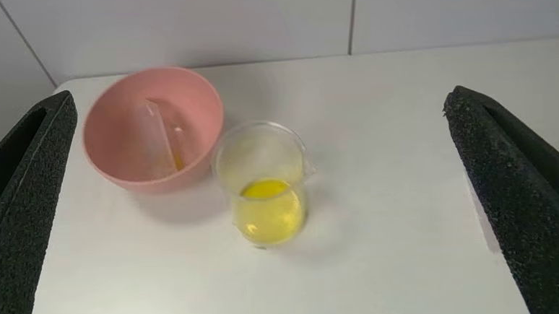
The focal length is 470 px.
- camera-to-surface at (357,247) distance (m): 0.47
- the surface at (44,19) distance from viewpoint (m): 0.52
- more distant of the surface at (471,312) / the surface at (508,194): surface at (471,312)
